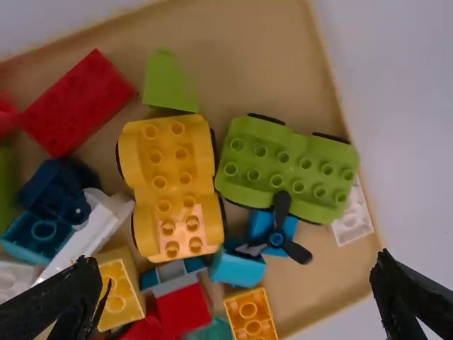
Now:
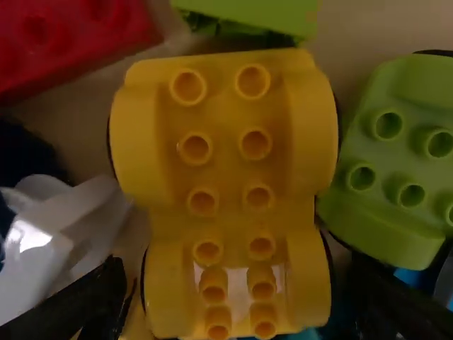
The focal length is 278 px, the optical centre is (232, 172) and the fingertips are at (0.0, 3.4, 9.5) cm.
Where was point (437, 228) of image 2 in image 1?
[268, 188]
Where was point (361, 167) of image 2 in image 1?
[230, 164]
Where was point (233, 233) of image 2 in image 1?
[178, 197]
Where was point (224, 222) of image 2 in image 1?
[170, 192]
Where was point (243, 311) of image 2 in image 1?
[184, 241]
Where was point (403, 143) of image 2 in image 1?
[246, 152]
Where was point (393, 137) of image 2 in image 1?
[241, 150]
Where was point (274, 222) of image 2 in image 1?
[196, 191]
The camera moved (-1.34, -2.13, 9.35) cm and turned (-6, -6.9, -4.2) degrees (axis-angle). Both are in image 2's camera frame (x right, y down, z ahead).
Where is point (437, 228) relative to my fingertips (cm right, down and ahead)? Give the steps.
Match in image 1: (268, 188)
Lens distortion: small
With the camera's turn undone = (268, 188) rotated by (6, 6.9, 4.2) degrees = (302, 163)
Disparity in x = 302 - 437 = -135 px
Pixels from centre = 302 - 232 = 70 px
Depth = (focal length * move right - pixels from centre * move ahead) / disparity = (278 * (-1.34) - 70 * 9.35) / (-135) = (-372.52 - 654.5) / (-135) = -1027.02 / (-135) = 7.6 cm
Right of the camera = (x - centre x) * depth / focal length = (437 - 232) * 7.6 / 278 = 5.6 cm
Down from the camera = (y - centre y) * depth / focal length = (228 - 172) * 7.6 / 278 = 1.5 cm
Offset = (right, down, depth) - fingertips = (5.6, 1.5, 7.6) - (0.0, 3.4, 9.5) = (5.6, -1.9, -1.9) cm
Would closing now pinch that exact spot? no
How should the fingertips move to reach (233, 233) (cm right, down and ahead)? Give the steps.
Match in image 1: (178, 197)
Lens distortion: small
With the camera's turn undone = (178, 197) rotated by (6, 6.9, 4.2) degrees = (212, 165)
Disparity in y = 165 - 233 = -68 px
Pixels from centre = 165 - 172 = -7 px
Depth = (focal length * move down - pixels from centre * move ahead) / disparity = (278 * (-2.13) - (-7) * 9.35) / (-68) = (-592.14 - (-65.45)) / (-68) = -526.69 / (-68) = 7.7 cm
Right of the camera = (x - centre x) * depth / focal length = (233 - 232) * 7.7 / 278 = 0.0 cm
Down from the camera = (y - centre y) * depth / focal length = (233 - 172) * 7.7 / 278 = 1.7 cm
Offset = (right, down, depth) - fingertips = (0.0, 1.7, 7.7) - (0.0, 3.4, 9.5) = (0.0, -1.7, -1.8) cm
Would closing now pinch that exact spot? no
